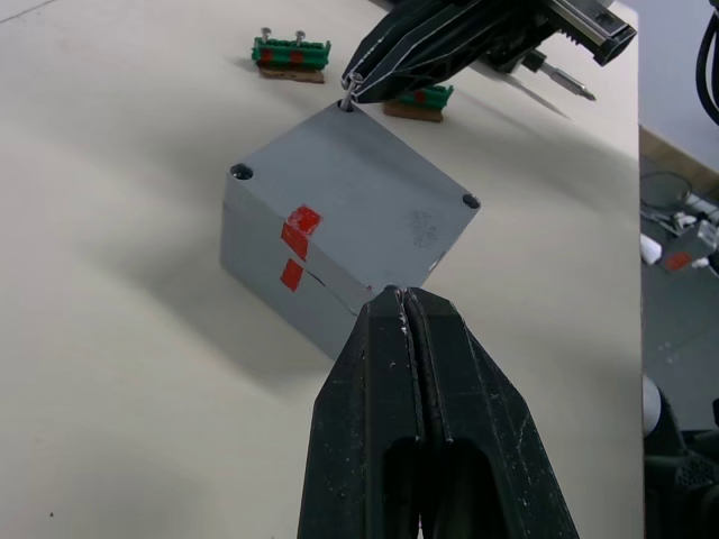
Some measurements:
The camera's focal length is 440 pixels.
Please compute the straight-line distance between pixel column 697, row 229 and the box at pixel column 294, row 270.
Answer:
Around 1.484 m, point to point.
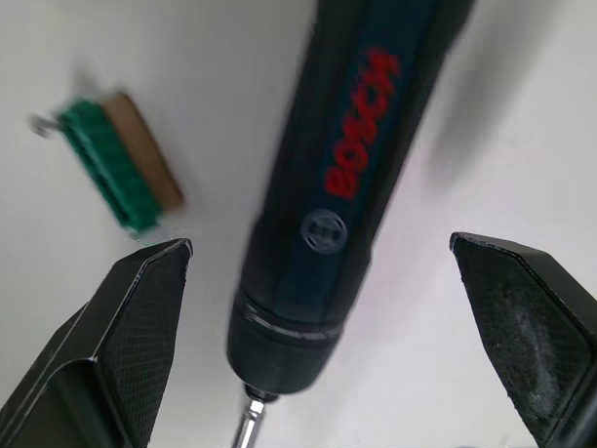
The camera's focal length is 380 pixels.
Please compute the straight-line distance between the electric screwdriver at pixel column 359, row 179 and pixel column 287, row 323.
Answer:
Around 0.044 m, point to point.
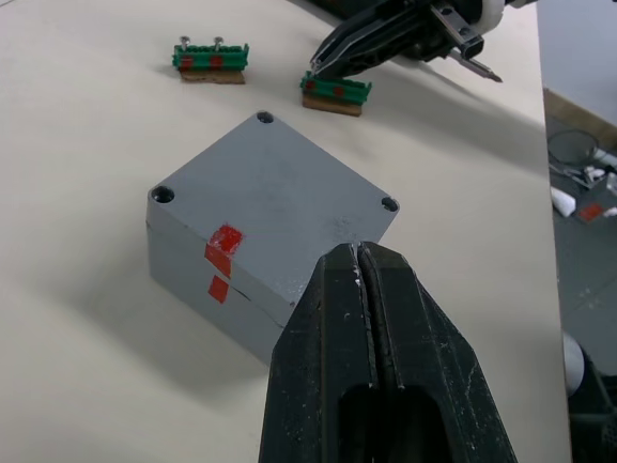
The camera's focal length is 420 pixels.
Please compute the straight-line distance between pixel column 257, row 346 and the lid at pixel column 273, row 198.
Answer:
Around 0.060 m, point to point.
